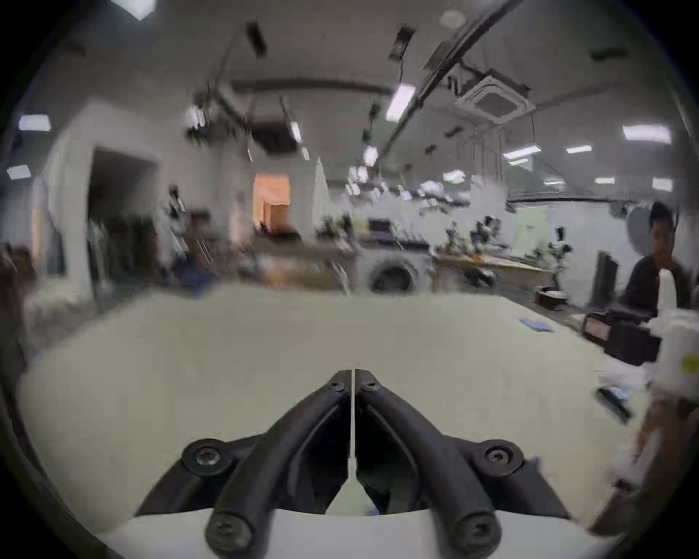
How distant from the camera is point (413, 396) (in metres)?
0.35

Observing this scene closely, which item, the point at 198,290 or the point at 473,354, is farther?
the point at 198,290

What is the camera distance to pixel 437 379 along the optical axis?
39.8 centimetres

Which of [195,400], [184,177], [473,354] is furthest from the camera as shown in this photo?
[184,177]

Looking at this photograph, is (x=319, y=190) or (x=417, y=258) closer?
(x=417, y=258)

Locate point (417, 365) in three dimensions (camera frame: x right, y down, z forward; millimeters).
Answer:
(160, 205, 451)

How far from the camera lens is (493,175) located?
17.279 feet

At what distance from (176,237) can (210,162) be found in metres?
3.37

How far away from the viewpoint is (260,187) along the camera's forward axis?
5795 mm

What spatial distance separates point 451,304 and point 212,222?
643.0cm

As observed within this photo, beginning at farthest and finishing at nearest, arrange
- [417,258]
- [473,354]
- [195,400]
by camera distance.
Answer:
[417,258]
[473,354]
[195,400]

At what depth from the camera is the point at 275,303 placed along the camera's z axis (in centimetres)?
78.2

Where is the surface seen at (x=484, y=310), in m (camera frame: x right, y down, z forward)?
(0.654, 0.150, 0.863)

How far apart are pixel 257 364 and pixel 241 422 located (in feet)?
0.54

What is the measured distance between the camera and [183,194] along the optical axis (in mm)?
3763

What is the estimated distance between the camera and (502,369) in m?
0.41

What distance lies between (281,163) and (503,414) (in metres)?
7.06

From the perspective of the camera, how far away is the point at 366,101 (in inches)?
204.37

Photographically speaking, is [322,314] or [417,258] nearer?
[322,314]

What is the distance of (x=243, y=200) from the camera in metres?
5.64

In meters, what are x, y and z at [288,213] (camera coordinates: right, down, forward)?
(-1.925, -2.084, 6.075)

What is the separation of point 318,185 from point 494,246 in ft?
16.80

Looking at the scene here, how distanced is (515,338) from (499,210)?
708.5 centimetres
